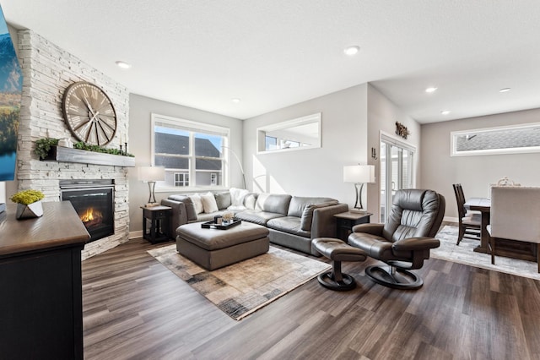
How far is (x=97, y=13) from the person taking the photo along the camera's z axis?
2.34 metres

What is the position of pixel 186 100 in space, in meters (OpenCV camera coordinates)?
(-1.79, -1.68, 4.96)

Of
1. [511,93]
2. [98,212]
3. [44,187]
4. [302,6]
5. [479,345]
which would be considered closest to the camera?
[479,345]

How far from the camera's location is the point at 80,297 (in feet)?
3.15

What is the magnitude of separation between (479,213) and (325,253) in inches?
187

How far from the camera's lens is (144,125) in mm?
4719

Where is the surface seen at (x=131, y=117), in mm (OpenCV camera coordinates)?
(-2701, -1223, 4535)

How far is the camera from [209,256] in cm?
289

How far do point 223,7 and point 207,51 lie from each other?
87cm

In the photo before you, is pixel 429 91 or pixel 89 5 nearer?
pixel 89 5

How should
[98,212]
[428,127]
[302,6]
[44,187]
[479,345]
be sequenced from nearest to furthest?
1. [479,345]
2. [302,6]
3. [44,187]
4. [98,212]
5. [428,127]

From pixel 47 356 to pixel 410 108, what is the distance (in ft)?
21.6

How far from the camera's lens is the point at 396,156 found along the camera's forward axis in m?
5.56

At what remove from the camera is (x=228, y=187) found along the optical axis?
6.23 m

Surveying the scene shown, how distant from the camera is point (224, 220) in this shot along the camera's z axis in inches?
142

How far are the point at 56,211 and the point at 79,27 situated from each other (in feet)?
7.43

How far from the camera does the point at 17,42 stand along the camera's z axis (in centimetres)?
269

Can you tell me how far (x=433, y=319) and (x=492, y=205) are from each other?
7.53 ft

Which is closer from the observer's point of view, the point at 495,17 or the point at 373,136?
the point at 495,17

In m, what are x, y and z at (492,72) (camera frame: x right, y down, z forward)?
(3.42, -1.66, 3.59)

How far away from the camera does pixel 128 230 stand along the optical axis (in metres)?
4.37

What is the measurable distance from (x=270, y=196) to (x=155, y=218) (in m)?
2.25
